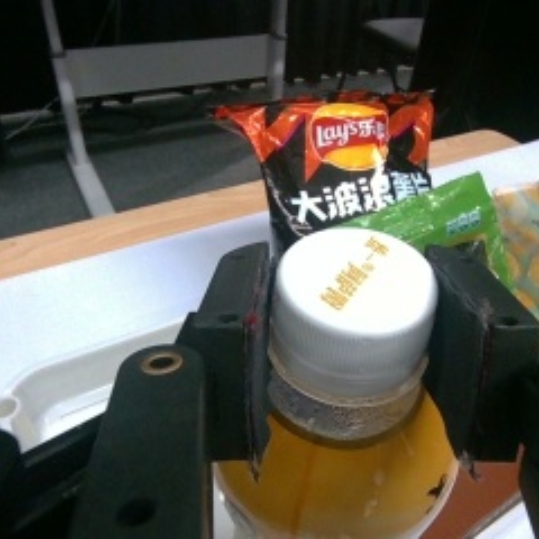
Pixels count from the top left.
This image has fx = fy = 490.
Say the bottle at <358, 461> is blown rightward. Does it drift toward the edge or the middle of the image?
the edge

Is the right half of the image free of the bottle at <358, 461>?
no

